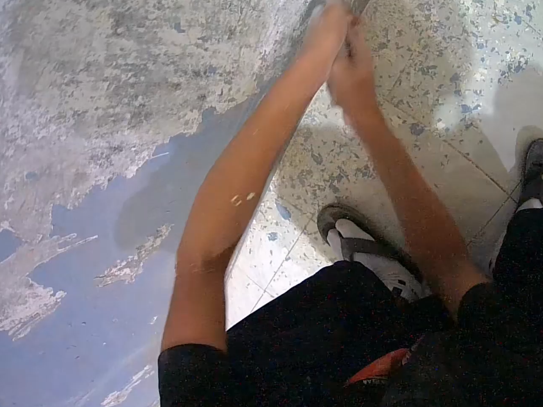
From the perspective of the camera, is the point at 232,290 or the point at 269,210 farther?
the point at 232,290

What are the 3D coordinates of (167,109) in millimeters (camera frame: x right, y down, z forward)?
(-108, -92, 236)

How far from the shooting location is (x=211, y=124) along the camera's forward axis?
0.309 m

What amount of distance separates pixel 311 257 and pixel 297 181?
0.192 metres

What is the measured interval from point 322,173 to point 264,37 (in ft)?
1.050

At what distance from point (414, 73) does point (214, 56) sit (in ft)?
1.120

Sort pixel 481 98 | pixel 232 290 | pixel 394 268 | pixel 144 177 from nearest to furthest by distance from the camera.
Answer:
pixel 144 177, pixel 481 98, pixel 394 268, pixel 232 290

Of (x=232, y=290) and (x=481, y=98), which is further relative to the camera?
(x=232, y=290)

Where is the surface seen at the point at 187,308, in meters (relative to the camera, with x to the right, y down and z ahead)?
(-0.084, 0.101, 0.229)

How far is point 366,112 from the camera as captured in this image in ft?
0.886

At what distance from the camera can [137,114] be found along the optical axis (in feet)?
0.683

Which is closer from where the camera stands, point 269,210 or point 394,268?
point 394,268

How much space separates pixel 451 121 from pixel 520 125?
143 millimetres

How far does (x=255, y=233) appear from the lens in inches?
27.22

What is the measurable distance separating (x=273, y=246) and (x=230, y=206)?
1.413ft

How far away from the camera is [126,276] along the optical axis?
1.122ft

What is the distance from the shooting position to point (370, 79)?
26.6 centimetres

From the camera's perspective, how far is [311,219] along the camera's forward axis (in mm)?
584

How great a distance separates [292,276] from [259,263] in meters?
0.105

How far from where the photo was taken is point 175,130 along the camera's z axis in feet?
0.869

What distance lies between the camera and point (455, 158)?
372 millimetres

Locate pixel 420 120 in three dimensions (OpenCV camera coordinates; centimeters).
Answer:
(26.0, -14.7, 38.8)

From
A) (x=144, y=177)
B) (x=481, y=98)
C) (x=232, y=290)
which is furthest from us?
(x=232, y=290)
